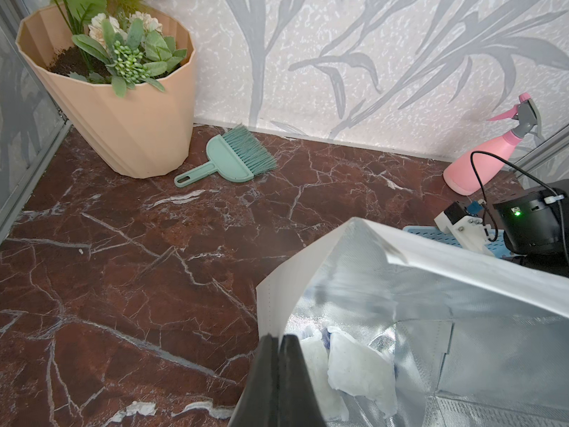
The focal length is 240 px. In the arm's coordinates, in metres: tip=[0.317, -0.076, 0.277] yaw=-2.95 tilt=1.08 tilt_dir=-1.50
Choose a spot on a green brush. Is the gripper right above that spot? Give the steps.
Green brush: pixel (239, 156)
Spot straight below the gripper: (233, 375)
Gap right in the image ≈ -0.028 m (measured in the arm's xy plane; from this camera angle, the point appears right of the landing spot)
Gap up in the image ≈ 0.353 m
Image right, in the arm's axes = (cos(yaw), sin(yaw)) = (cos(-2.95), sin(-2.95)) = (-0.982, -0.190)
Image up, in the arm's axes = (-sin(yaw), cos(yaw)) = (0.190, -0.982)
Move = gap right × image right + gap up × image up = -0.028 × (-0.982, -0.190) + 0.353 × (0.190, -0.982) = (0.095, -0.341) m
Target = tip + move = (0.317, -0.076) + (0.095, -0.341) = (0.412, -0.417) m
Length of the move = √(0.095² + (-0.341)²) = 0.354 m
Lined up (within 0.02 m)? 0.354 ≥ 0.02, so no
